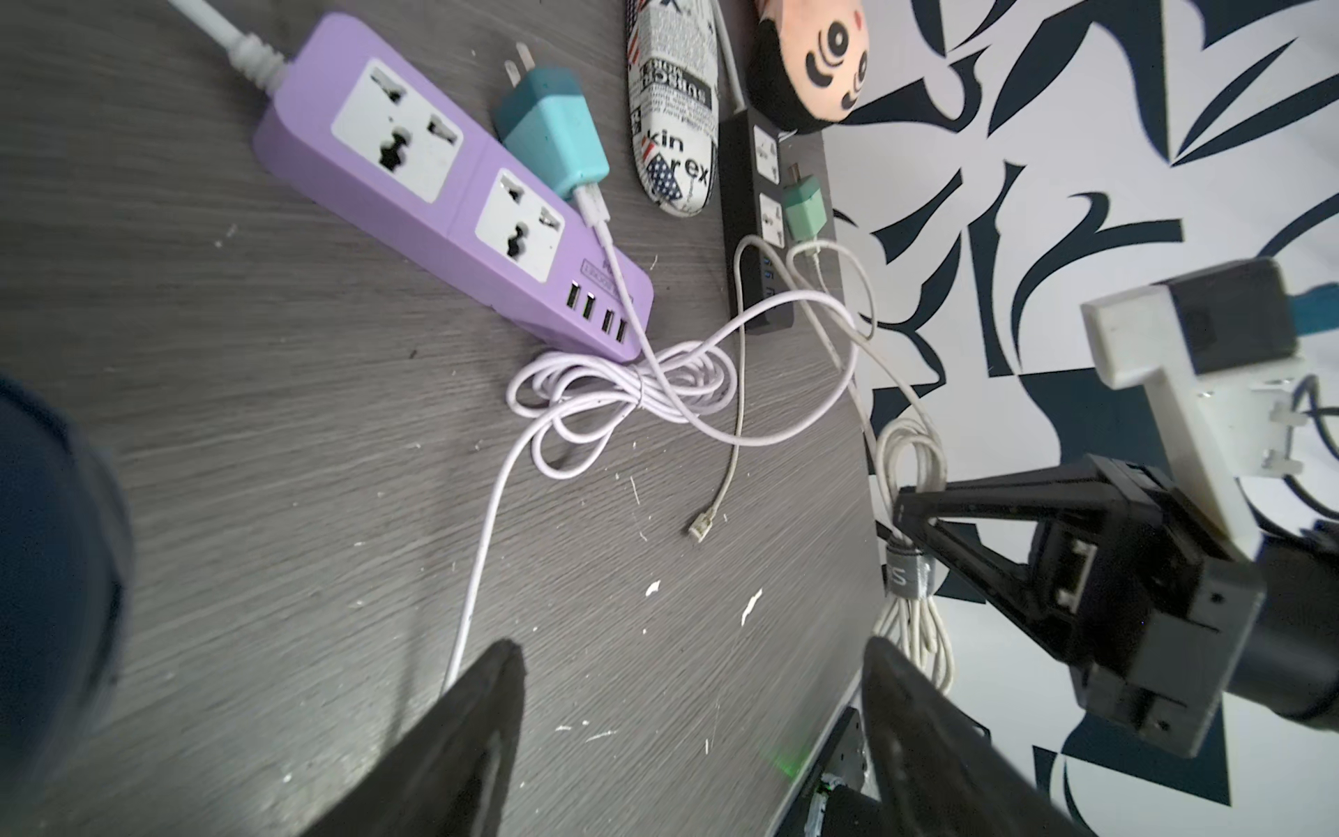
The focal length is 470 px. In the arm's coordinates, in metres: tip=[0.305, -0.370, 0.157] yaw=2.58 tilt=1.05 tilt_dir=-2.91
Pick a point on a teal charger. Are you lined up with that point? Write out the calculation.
Teal charger: at (554, 142)
Where the gripper would land, going straight down: (407, 590)
Error right in the picture ≈ 0.023 m
Error up in the picture ≈ 0.173 m
Picture right, in the arm's axes = (cos(yaw), sin(yaw)) = (cos(2.58), sin(2.58)) = (-0.846, 0.533)
Picture up, in the arm's axes = (-sin(yaw), cos(yaw)) = (-0.533, -0.846)
Move = error right · picture right + error up · picture up = 0.023 · (-0.846, 0.533) + 0.173 · (-0.533, -0.846) = (-0.112, -0.134) m
Target = tip + move = (0.305, -0.370) + (-0.112, -0.134) = (0.193, -0.504) m
Length of the move = √((-0.112)² + (-0.134)²) = 0.175 m
Lined up (within 0.02 m)? 0.175 ≥ 0.02, so no
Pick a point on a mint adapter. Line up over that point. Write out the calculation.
Mint adapter: at (803, 202)
Where the gripper would land, going straight down: (407, 590)
Error right in the picture ≈ 0.286 m
Error up in the picture ≈ 0.278 m
Picture right, in the arm's axes = (cos(yaw), sin(yaw)) = (cos(2.58), sin(2.58)) = (-0.846, 0.533)
Picture up, in the arm's axes = (-sin(yaw), cos(yaw)) = (-0.533, -0.846)
Move = error right · picture right + error up · picture up = 0.286 · (-0.846, 0.533) + 0.278 · (-0.533, -0.846) = (-0.390, -0.083) m
Target = tip + move = (0.305, -0.370) + (-0.390, -0.083) = (-0.085, -0.453) m
Length of the move = √((-0.390)² + (-0.083)²) = 0.399 m
Lined up before the move (within 0.02 m)? 0.399 ≥ 0.02, so no
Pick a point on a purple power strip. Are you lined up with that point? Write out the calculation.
Purple power strip: at (450, 188)
Where the gripper would land, going straight down: (407, 590)
Error right in the picture ≈ -0.014 m, ignoring height (the point only appears right of the landing spot because of the viewpoint)
Error up in the picture ≈ 0.137 m
Picture right, in the arm's axes = (cos(yaw), sin(yaw)) = (cos(2.58), sin(2.58)) = (-0.846, 0.533)
Picture up, in the arm's axes = (-sin(yaw), cos(yaw)) = (-0.533, -0.846)
Move = error right · picture right + error up · picture up = -0.014 · (-0.846, 0.533) + 0.137 · (-0.533, -0.846) = (-0.061, -0.123) m
Target = tip + move = (0.305, -0.370) + (-0.061, -0.123) = (0.244, -0.493) m
Length of the move = √((-0.061)² + (-0.123)²) = 0.137 m
Lined up (within 0.02 m)? 0.137 ≥ 0.02, so no
